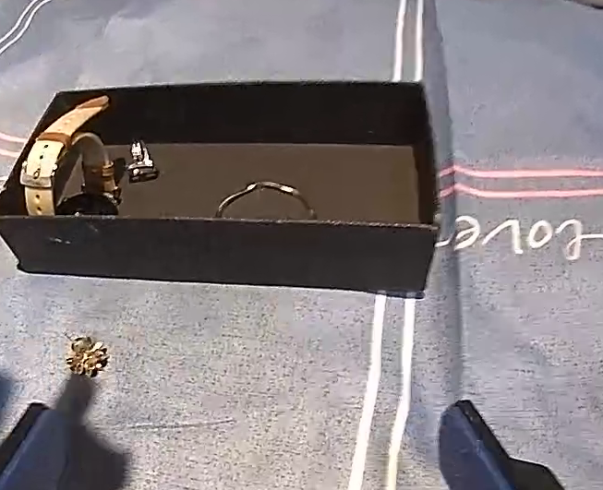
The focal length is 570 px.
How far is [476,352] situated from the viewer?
222 mm

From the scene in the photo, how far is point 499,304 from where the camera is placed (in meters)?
0.233

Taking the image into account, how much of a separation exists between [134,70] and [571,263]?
0.944 feet

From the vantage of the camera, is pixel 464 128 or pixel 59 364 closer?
pixel 59 364

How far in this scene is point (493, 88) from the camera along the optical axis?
322 millimetres

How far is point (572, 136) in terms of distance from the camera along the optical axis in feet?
0.957

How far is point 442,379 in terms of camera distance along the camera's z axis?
0.216 metres

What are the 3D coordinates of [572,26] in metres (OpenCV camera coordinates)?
(0.202, -0.159, 0.363)

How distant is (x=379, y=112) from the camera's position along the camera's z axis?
0.286 m

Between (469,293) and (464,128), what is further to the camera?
(464,128)

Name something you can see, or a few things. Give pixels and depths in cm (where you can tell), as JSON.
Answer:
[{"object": "black open box", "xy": [229, 248], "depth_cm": 23.4}, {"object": "small ring", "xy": [142, 161]}, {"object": "tan-strapped watch", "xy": [55, 152], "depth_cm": 23.3}, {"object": "thin bangle", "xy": [264, 194]}]

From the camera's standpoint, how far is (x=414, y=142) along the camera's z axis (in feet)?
0.969

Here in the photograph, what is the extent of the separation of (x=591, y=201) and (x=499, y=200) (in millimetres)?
49

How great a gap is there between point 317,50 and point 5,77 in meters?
0.223

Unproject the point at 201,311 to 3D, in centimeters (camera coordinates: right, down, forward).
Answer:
(-4.3, 2.9, 24.5)

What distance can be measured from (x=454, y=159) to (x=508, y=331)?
0.103 meters

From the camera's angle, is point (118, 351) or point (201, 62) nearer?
point (118, 351)

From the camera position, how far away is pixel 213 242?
0.760 feet
